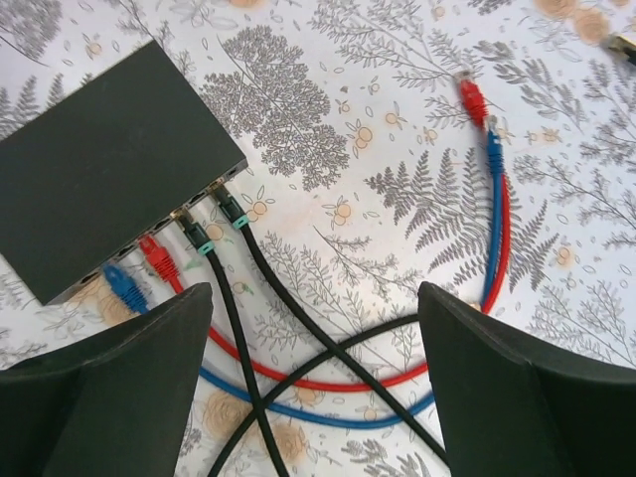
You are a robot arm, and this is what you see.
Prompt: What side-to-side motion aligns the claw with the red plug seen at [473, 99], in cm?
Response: right: 11.8

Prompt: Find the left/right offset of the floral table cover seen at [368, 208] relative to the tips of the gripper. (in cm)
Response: right: 3.8

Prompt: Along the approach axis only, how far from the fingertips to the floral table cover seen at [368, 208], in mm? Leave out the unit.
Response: 125

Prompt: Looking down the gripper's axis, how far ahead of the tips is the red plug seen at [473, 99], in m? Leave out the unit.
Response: 0.190

